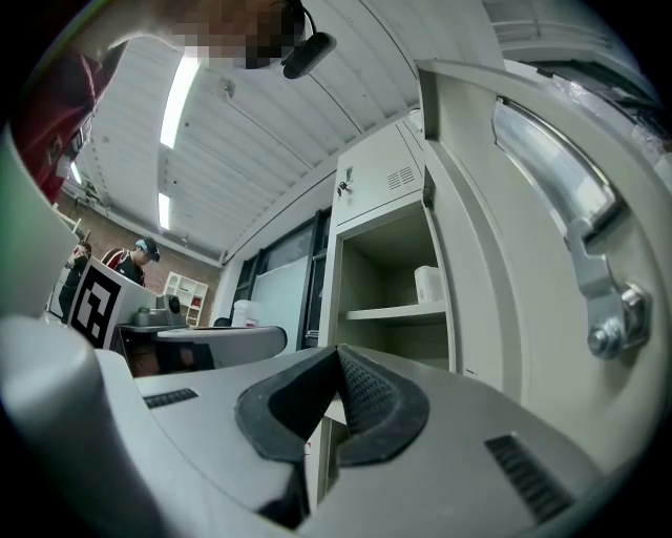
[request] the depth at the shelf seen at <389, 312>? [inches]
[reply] 12.8 in
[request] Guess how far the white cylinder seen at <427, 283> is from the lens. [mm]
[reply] 304 mm
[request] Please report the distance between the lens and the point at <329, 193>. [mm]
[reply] 1727 mm
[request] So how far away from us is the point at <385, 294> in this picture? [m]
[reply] 0.701 m
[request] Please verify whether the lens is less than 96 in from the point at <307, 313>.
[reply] yes
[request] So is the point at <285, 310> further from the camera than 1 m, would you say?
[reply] yes
